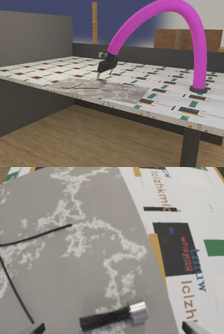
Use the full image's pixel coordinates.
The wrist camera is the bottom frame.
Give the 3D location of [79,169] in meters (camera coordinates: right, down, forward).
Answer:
(-0.057, -0.144, 0.247)

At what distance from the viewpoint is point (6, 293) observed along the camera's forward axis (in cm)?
16.0

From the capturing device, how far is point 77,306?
0.156 metres

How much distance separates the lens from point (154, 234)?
19.3cm

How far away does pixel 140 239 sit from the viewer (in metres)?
0.188

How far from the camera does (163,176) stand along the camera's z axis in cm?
24.3

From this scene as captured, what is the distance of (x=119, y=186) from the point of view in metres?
0.227

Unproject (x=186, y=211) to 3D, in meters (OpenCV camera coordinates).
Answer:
(0.110, -0.061, 0.211)

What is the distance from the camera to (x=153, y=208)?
0.691 feet

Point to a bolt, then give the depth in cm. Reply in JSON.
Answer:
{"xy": [128, 312], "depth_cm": 13.7}

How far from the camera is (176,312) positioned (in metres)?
0.153

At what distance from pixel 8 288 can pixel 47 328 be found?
74mm
